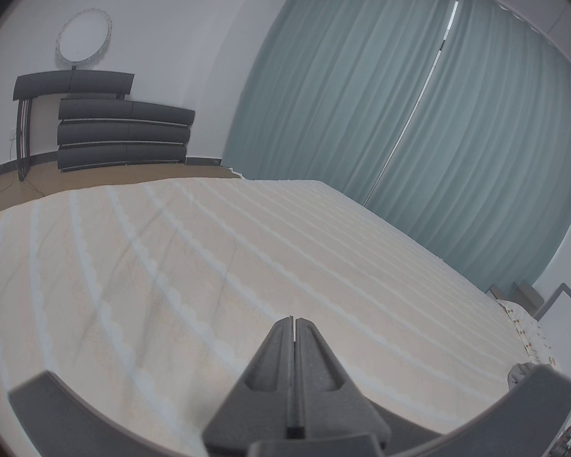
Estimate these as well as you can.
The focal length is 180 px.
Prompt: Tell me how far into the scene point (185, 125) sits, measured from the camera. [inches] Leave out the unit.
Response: 57.8

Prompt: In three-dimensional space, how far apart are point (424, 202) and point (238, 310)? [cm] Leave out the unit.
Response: 141.4

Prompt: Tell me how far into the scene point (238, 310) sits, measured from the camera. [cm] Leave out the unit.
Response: 19.8

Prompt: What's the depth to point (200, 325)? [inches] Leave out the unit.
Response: 6.5

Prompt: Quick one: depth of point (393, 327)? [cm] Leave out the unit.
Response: 25.5

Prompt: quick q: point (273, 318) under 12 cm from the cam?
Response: nope

